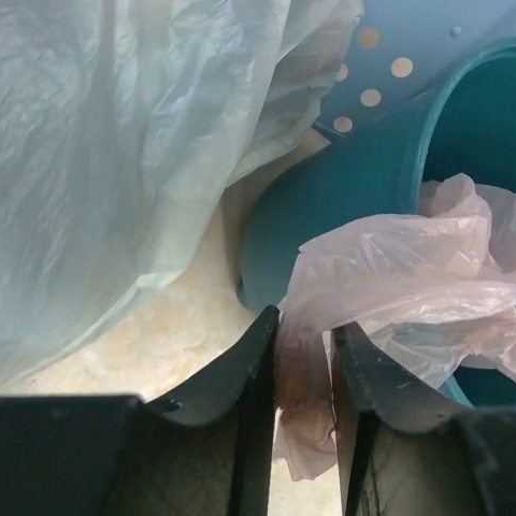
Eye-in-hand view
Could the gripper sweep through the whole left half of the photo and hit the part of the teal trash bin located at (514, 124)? no
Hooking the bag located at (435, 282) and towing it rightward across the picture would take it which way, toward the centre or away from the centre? away from the centre
